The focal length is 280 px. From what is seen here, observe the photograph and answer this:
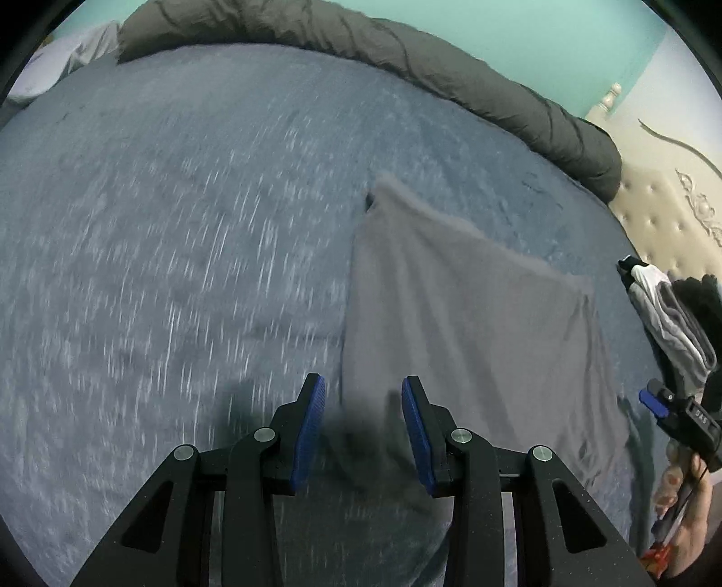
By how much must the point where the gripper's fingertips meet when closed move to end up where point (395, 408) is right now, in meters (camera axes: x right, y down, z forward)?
(0.018, 0.019, 0.014)

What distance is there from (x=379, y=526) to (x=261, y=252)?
16.5 cm

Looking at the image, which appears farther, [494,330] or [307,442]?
[494,330]

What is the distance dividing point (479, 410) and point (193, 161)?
27.9cm

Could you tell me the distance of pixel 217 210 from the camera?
0.157 m

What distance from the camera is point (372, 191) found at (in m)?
0.222

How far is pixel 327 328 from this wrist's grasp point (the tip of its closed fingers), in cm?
3.7

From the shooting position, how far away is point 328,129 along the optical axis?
0.257 meters

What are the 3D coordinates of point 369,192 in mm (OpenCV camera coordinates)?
(5, -97, 220)

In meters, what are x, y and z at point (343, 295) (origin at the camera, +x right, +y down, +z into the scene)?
(-0.012, -0.008, 0.163)

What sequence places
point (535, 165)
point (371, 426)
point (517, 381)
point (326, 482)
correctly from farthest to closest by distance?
point (535, 165) → point (517, 381) → point (371, 426) → point (326, 482)

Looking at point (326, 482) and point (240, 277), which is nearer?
point (326, 482)

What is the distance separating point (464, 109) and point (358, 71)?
31.6cm

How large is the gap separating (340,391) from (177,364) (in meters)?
0.084

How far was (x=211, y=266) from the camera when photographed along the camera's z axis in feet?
0.457

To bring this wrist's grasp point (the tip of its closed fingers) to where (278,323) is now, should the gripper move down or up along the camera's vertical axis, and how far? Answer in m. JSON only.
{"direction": "up", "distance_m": 0.027}

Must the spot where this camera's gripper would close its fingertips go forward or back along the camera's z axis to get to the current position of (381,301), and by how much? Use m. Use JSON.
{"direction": "forward", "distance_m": 0.040}

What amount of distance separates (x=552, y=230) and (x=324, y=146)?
37.0cm

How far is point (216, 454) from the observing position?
6.9cm

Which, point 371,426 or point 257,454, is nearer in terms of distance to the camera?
point 257,454

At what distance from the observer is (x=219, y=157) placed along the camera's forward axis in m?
0.181

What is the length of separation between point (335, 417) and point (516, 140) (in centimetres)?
87.9

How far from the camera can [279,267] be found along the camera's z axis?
156mm

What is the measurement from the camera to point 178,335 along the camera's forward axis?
0.117 metres

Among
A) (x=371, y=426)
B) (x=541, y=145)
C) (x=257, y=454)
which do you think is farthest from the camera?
(x=541, y=145)

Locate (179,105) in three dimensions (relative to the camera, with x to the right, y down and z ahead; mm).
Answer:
(-213, -236, 205)

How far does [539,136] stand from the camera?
62.2cm
